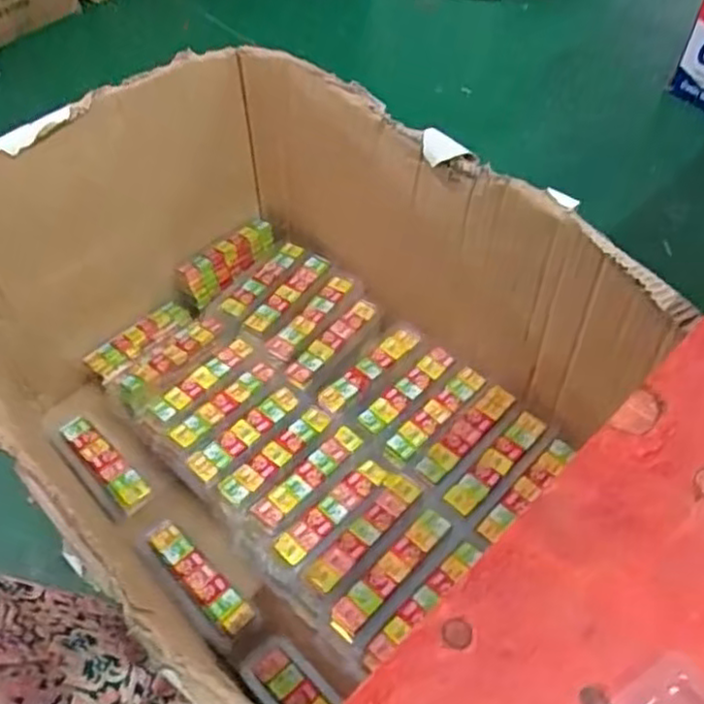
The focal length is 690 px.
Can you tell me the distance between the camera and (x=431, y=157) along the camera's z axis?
1.995ft

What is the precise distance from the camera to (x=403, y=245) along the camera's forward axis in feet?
2.416

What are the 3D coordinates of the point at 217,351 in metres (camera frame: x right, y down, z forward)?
(-0.141, -0.001, 0.721)

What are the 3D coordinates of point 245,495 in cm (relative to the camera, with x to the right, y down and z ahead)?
(-9.6, 12.9, 62.4)

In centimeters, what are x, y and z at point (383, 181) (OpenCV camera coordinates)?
(3.1, -17.0, 68.9)

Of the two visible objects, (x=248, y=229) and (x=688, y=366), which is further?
(x=248, y=229)

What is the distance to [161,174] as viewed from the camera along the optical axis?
73.8 centimetres

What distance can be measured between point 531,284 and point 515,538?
34.0cm

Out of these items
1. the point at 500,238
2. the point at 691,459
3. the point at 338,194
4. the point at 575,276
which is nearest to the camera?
the point at 691,459

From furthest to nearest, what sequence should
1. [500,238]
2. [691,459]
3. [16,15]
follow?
[16,15] → [500,238] → [691,459]

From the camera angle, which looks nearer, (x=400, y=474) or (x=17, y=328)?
(x=400, y=474)

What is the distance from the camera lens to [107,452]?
2.268 feet

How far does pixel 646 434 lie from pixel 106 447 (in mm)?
536

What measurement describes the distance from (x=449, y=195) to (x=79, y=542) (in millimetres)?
418

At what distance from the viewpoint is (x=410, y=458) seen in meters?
0.646

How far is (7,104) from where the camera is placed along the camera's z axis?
1847 millimetres

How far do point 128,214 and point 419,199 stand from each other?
321 mm

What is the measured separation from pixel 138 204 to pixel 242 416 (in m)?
0.268

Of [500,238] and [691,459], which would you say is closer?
[691,459]

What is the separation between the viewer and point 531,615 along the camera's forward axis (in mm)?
283

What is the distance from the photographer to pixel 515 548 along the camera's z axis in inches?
11.74

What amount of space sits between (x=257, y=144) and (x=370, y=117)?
0.170 meters

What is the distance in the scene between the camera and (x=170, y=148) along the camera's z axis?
725 mm
